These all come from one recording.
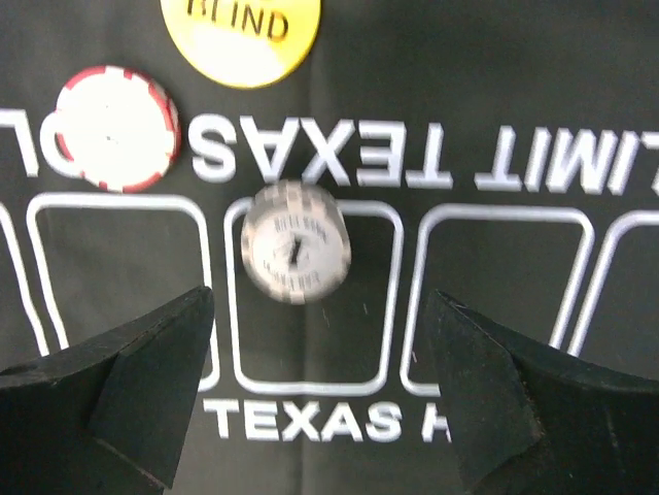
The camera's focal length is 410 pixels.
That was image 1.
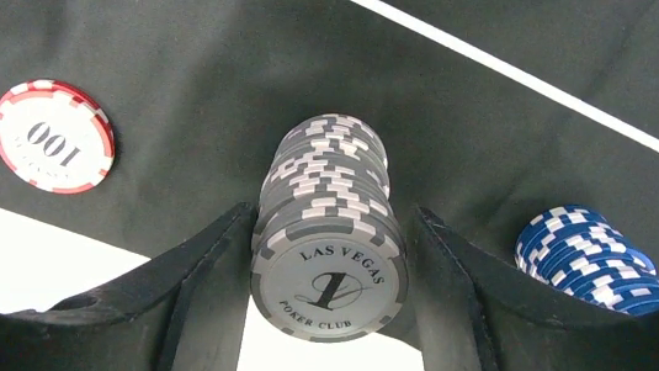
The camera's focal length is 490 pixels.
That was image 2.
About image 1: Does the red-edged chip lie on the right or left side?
Left.
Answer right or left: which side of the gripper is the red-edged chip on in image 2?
Left.
